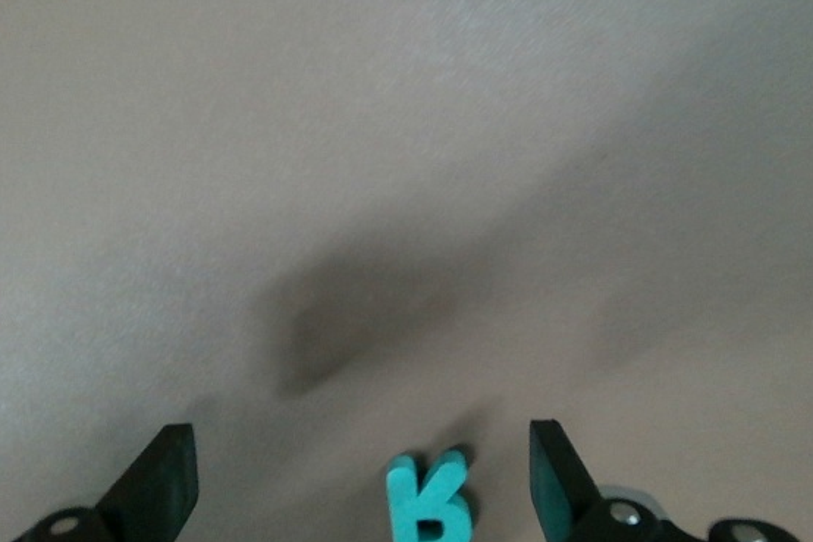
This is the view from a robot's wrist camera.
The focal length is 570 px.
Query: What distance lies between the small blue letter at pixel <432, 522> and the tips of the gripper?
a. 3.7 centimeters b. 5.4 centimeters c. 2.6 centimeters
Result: b. 5.4 centimeters
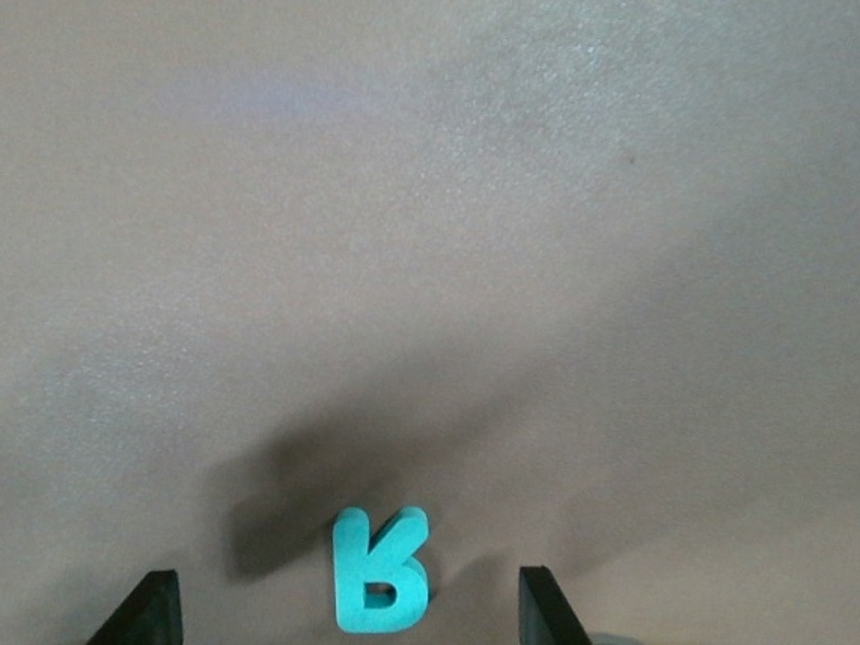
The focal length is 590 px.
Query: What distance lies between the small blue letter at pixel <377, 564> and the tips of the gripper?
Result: 1.0 centimeters
